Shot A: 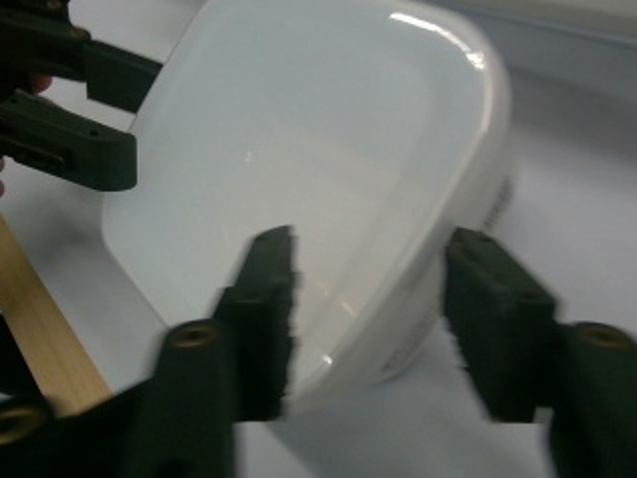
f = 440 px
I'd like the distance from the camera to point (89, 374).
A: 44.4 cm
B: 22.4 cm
B
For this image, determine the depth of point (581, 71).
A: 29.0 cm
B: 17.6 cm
B
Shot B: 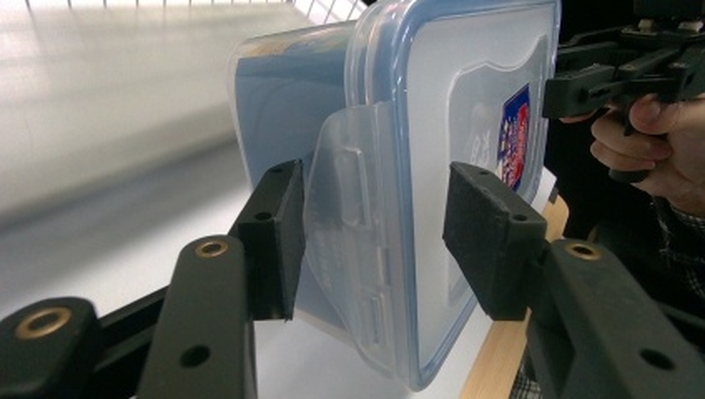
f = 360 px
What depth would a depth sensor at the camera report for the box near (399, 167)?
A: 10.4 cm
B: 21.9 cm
A
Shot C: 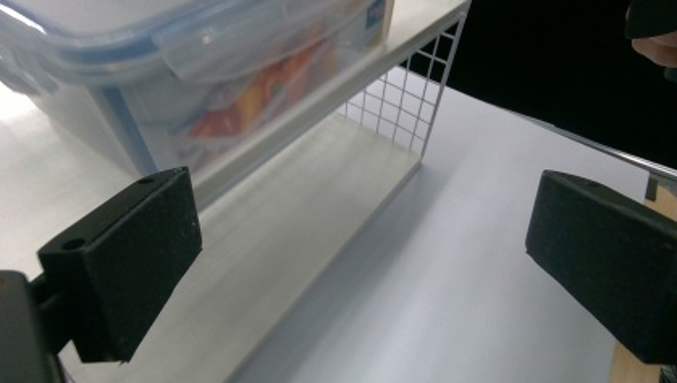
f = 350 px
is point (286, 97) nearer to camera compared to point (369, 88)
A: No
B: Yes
B
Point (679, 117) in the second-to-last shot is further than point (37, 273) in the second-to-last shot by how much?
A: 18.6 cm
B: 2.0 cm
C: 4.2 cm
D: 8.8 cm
C
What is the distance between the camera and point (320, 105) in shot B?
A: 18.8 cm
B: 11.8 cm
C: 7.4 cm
B
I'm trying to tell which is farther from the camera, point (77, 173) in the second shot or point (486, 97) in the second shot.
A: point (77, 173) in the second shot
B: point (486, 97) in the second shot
A
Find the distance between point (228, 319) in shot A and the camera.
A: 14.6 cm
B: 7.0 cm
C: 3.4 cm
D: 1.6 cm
B
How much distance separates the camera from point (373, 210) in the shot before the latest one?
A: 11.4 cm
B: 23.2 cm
A
